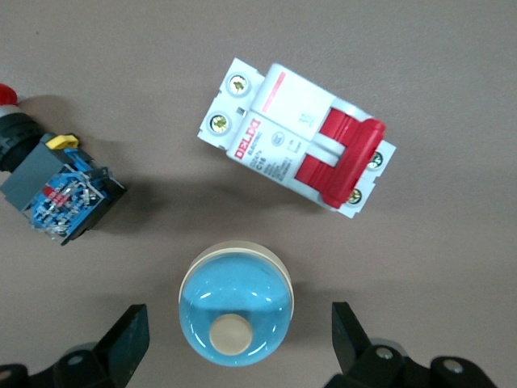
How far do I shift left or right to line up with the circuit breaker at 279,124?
Right 1.7 centimeters
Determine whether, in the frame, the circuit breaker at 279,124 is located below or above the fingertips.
Above
